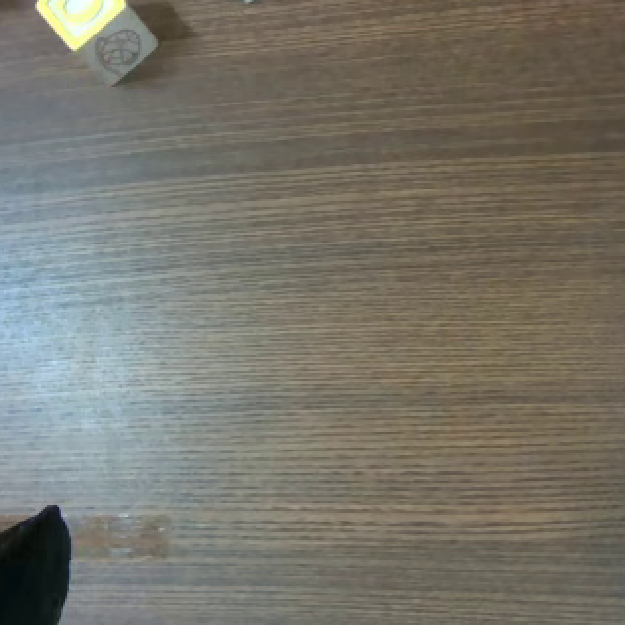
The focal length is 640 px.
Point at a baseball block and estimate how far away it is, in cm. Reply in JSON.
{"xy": [87, 10], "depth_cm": 25.9}
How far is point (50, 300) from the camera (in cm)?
27.6
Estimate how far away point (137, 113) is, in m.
0.284
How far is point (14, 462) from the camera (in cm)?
26.8
